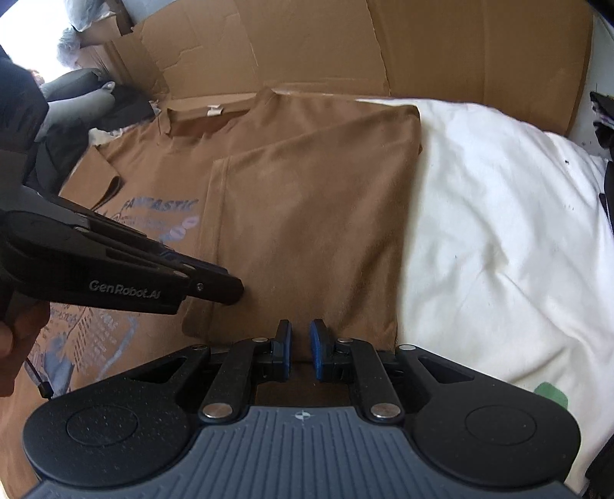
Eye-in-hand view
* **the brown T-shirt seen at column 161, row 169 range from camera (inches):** 12.1
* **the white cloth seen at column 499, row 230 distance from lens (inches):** 6.5
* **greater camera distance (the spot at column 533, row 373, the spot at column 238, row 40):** spot at column 238, row 40
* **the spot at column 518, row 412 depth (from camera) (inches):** 1.9
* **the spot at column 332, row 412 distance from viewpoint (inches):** 2.3
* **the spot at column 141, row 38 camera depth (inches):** 16.0
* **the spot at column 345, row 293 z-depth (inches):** 6.5
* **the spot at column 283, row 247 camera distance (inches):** 7.8
